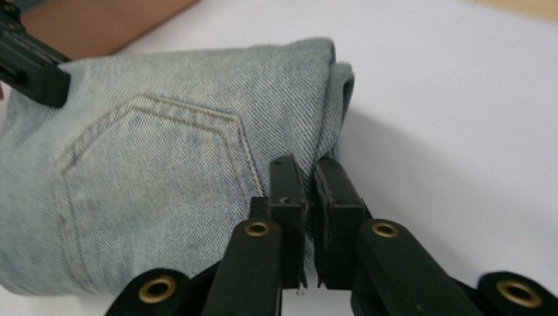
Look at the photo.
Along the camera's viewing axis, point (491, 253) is 0.16m out.
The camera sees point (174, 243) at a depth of 0.12m.
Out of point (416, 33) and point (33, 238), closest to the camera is point (33, 238).
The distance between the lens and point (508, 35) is 0.24m.
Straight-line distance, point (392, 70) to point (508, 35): 0.09m.
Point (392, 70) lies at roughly 0.25m from the camera.
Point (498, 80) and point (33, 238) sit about 0.30m from each other.
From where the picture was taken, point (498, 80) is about 0.22m away.
